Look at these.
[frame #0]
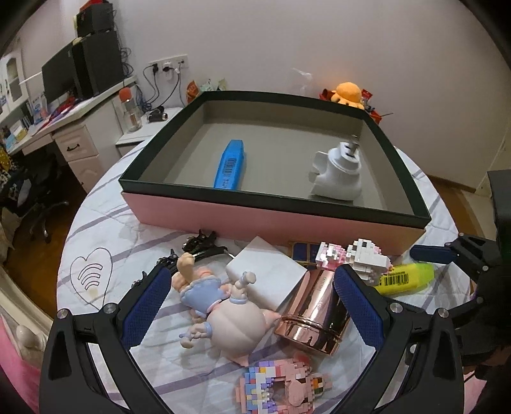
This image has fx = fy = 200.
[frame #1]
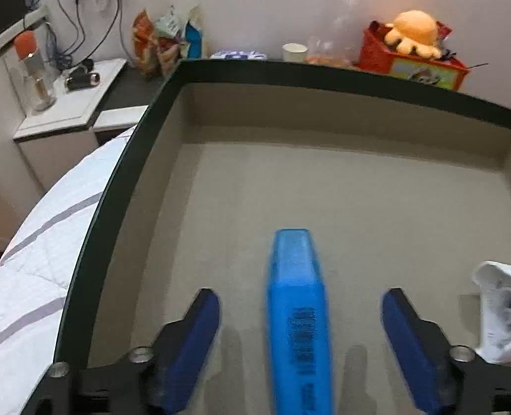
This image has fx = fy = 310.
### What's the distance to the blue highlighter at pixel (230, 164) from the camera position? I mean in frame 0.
21.4 centimeters

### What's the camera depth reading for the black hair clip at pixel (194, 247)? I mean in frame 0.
16.1 centimeters

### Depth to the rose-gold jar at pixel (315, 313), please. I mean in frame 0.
10.3 centimeters

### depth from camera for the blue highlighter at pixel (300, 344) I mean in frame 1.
11.6 centimeters

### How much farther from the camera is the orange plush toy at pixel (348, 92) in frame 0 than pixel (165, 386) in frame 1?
72.6 centimeters

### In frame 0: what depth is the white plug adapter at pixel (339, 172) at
17.5 centimeters

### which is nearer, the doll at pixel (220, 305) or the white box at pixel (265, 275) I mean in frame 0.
The doll

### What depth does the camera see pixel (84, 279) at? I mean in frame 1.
9.8 centimeters

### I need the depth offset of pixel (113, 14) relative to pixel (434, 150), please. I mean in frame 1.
59.1 centimeters

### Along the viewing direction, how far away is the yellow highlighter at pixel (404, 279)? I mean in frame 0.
13.0 centimeters

